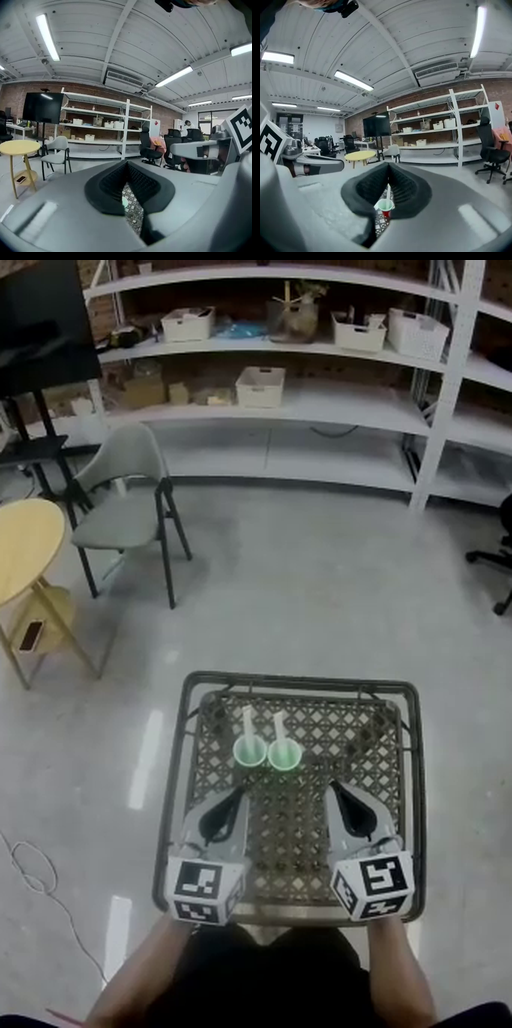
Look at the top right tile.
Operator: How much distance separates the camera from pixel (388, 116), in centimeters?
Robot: 202.7 cm.
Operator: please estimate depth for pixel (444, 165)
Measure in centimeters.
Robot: Roughly 152.1 cm from the viewpoint.
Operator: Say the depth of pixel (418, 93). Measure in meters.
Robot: Roughly 2.475 m from the viewpoint.
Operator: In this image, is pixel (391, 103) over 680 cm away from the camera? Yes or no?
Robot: No
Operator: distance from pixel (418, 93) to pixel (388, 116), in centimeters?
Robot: About 153.8 cm, straight-line.
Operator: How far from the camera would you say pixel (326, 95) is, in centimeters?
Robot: I'd say 261.3 cm.
